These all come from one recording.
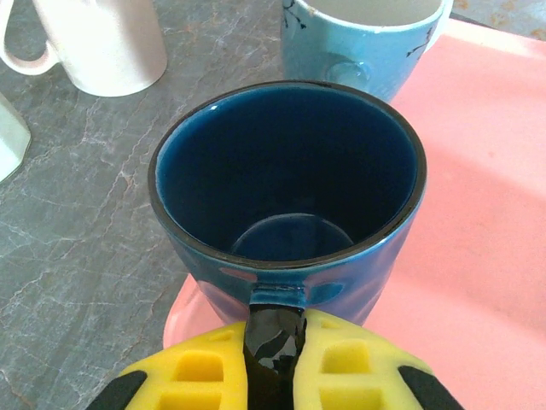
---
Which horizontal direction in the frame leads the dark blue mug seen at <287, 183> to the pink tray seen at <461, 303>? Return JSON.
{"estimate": "right"}
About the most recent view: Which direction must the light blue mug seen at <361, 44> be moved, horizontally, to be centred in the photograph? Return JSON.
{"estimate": "left"}
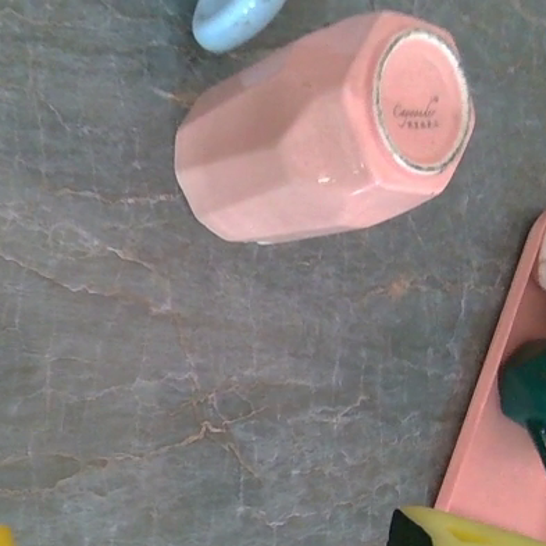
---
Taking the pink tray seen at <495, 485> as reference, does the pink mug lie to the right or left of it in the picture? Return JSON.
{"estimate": "left"}
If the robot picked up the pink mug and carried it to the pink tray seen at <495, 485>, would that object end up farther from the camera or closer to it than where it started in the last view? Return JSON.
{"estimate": "farther"}
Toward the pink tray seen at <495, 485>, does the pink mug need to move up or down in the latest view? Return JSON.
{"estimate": "down"}
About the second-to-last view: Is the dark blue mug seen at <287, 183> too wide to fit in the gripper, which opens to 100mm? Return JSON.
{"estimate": false}
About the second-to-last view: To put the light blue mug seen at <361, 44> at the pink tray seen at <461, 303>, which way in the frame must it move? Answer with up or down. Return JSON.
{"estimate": "down"}
